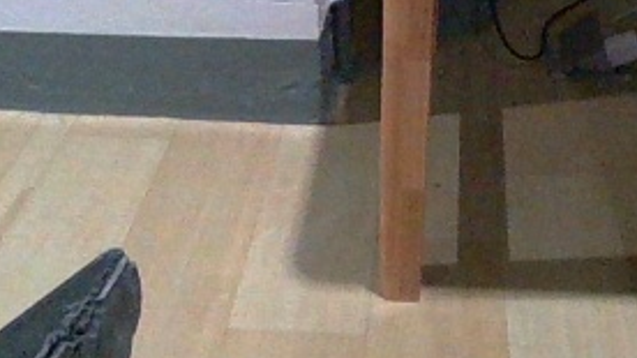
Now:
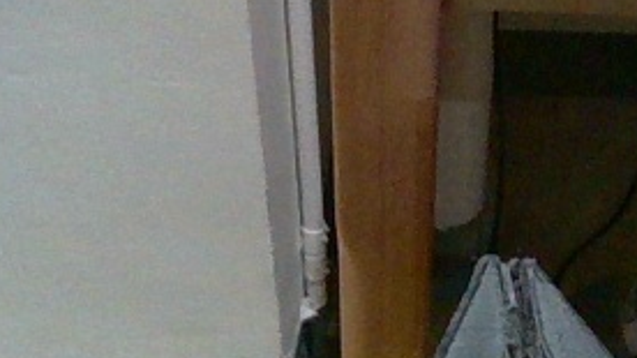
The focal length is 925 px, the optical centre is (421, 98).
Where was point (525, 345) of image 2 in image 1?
on the gripper
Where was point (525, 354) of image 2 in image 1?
on the gripper
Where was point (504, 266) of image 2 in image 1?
on the gripper
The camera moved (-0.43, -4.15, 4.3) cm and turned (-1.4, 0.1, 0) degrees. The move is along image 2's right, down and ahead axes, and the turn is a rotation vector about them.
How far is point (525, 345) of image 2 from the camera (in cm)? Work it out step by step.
In image 1: it moves with the camera, so can't triangulate
Depth: about 8.3 cm
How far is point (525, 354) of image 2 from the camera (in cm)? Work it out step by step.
In image 1: it moves with the camera, so can't triangulate
Depth: about 8.2 cm
